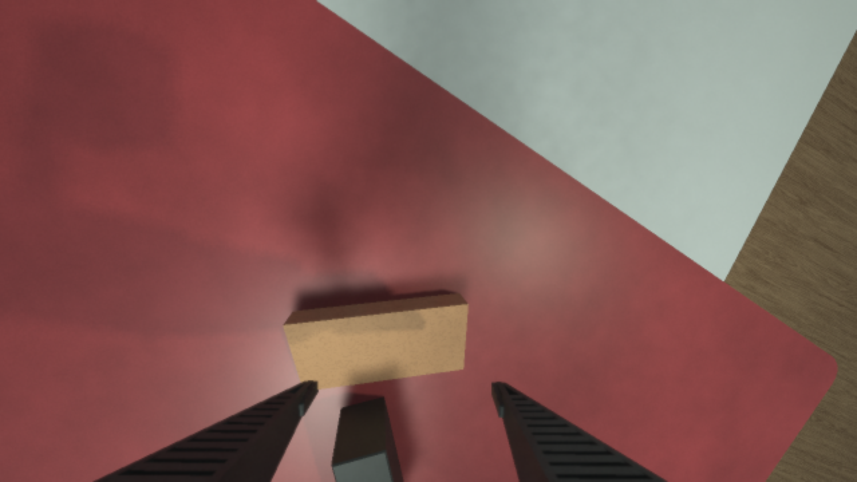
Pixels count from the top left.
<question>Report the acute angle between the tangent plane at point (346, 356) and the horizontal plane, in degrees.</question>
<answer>approximately 22 degrees</answer>
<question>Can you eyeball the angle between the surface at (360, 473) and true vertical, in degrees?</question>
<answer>approximately 90 degrees</answer>
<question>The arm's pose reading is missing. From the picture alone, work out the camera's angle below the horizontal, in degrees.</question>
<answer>approximately 78 degrees</answer>
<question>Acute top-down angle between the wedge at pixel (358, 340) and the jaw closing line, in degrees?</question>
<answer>approximately 4 degrees</answer>
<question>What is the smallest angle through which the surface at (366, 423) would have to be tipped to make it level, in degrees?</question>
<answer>approximately 90 degrees</answer>
